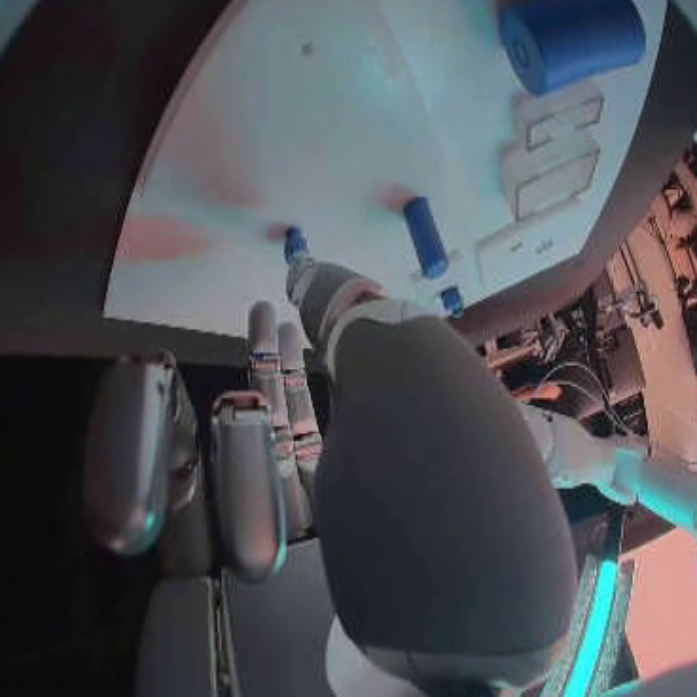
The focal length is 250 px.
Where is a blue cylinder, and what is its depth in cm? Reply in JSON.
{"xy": [432, 254], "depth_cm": 12.7}
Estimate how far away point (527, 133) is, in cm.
9.4
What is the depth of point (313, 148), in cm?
9.9
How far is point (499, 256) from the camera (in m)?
0.227
